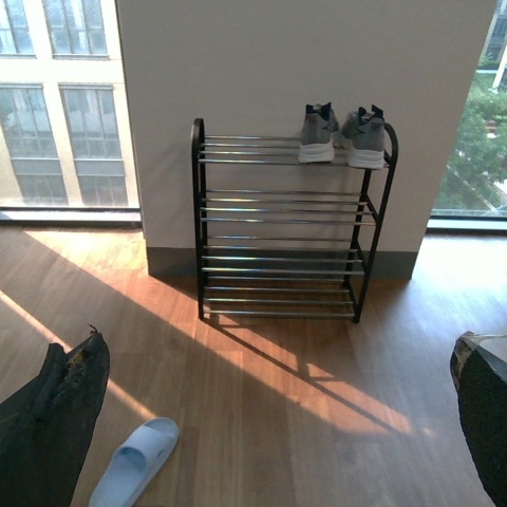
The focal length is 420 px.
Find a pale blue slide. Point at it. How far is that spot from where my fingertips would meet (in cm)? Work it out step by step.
Where the fingertips would meet: pixel (275, 348), depth ≈ 10.2 cm
Pale blue slide: pixel (138, 458), depth ≈ 80.0 cm
Ahead = object depth − fingertip depth = 80.0 − 10.2 = 69.8 cm
Right of the fingertips ≈ -19.9 cm
Down from the fingertips ≈ 35.9 cm
Total distance = √(ahead² + right² + down²) = √(69.8² + (-19.9)² + 35.9²) = 81.0 cm
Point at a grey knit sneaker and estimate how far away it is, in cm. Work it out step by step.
Location: (319, 129)
Opposite edges: (315, 162), (324, 104)
Size in the image = √((324 − 315)² + (162 − 104)²) = 59 px
Physical size ≈ 12.9 cm
Depth = focal length × physical size ÷ size in the image = 420 × 12.9 ÷ 59 = 91.8 cm
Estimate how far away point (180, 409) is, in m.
0.942
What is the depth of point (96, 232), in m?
1.582
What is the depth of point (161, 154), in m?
1.135
